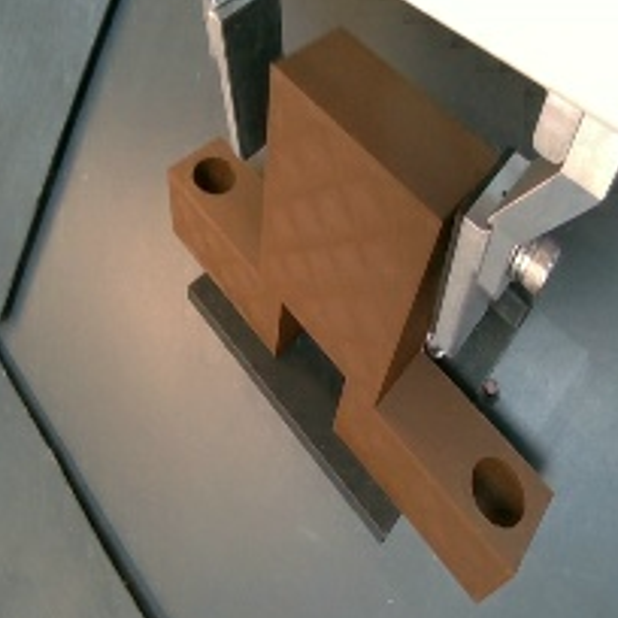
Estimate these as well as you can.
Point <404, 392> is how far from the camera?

17.2 centimeters.

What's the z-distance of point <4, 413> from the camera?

32.2 centimeters.

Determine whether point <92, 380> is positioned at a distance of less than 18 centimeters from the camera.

No.

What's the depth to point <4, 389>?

32.9 centimeters.

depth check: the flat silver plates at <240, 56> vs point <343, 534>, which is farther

Point <343, 534>.

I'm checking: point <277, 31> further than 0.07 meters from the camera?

Yes.

